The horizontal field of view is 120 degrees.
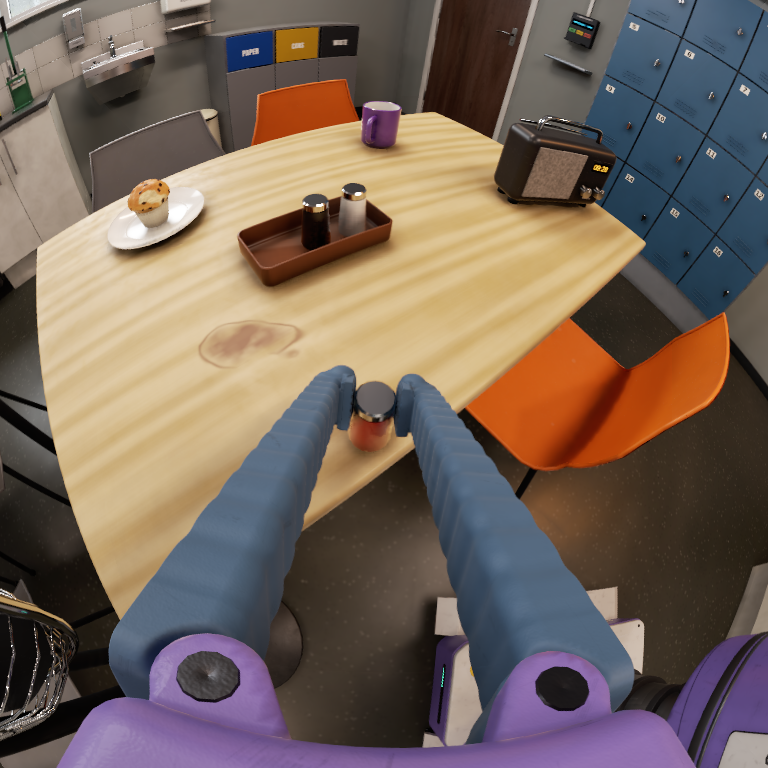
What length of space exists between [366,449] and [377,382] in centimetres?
7.3

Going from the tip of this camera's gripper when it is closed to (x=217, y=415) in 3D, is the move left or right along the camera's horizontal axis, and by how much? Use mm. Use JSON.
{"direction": "left", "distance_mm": 160}

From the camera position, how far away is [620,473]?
1160mm

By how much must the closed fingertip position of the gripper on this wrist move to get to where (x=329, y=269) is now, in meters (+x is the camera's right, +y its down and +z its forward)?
(-0.064, -0.164, 0.161)

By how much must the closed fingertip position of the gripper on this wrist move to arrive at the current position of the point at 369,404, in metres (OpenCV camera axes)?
(-0.004, 0.003, -0.015)

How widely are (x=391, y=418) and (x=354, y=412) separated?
3.1 centimetres

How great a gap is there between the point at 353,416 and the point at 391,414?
3.4 centimetres

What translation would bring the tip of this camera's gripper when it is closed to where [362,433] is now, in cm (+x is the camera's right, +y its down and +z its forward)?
(-1.1, 2.9, 1.0)

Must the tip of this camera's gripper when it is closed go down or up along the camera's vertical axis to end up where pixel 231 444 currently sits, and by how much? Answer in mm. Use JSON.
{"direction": "down", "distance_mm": 45}

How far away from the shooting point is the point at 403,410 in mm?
271

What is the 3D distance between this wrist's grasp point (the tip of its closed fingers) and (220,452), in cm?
16.0

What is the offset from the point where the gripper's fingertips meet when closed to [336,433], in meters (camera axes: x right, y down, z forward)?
(-0.038, 0.035, 0.046)

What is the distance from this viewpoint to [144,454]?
12.22 inches

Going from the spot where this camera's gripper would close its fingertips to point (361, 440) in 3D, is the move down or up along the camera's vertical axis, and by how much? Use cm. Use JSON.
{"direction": "down", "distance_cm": 3.7}

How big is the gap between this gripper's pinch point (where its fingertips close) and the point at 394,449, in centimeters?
6.9

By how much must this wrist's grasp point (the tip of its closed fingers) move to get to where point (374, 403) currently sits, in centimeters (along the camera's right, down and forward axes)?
(0.0, 0.2, -1.4)

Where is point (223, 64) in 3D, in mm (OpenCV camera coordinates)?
(-923, -1838, 1398)

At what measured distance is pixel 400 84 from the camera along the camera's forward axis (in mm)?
2589

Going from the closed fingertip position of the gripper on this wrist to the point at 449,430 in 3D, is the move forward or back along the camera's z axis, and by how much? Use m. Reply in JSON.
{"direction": "back", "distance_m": 0.118}

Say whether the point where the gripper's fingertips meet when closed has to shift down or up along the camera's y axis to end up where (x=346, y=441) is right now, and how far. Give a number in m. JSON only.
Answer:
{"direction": "down", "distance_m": 0.042}
